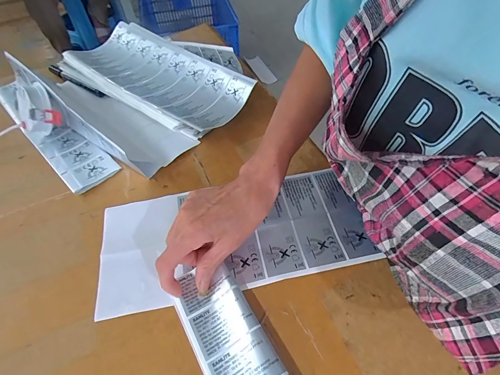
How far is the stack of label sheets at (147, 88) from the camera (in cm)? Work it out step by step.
Edges: (67, 51), (223, 125)
True size across the line of sight: about 27.5 cm
Size in the image = sqrt((223 - 67)^2 + (125 - 51)^2) = 173 px
Focal length: about 300 px
Depth = focal length * true size / size in the image = 300 * 27.5 / 173 = 47.7 cm
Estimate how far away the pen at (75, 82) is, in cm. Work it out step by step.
Edges: (49, 66), (101, 97)
True size across the line of sight: about 10.3 cm
Size in the image = sqrt((101 - 49)^2 + (97 - 66)^2) = 61 px
Depth = focal length * true size / size in the image = 300 * 10.3 / 61 = 50.7 cm
